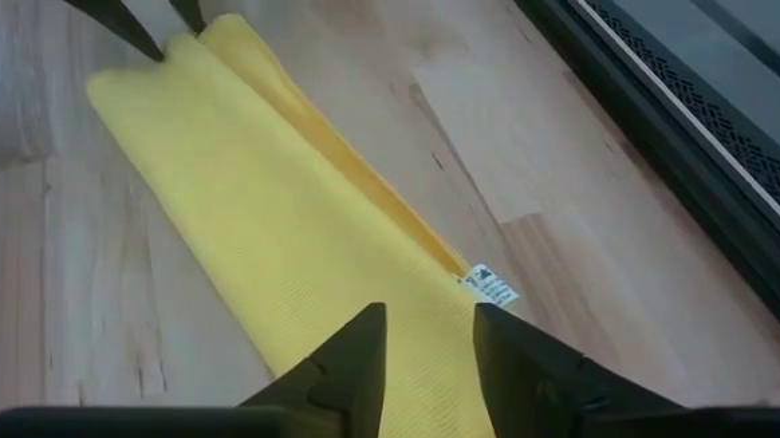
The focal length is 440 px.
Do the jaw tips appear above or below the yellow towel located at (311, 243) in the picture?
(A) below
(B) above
A
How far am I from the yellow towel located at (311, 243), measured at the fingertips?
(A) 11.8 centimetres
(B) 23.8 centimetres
A
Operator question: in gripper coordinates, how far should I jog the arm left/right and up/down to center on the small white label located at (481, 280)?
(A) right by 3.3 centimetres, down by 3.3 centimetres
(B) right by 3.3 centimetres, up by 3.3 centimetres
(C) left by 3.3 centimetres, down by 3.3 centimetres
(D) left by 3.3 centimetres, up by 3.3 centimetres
A
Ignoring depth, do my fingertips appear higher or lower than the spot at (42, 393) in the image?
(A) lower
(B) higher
B
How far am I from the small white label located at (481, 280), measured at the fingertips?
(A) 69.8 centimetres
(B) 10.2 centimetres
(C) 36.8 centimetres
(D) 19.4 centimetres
B
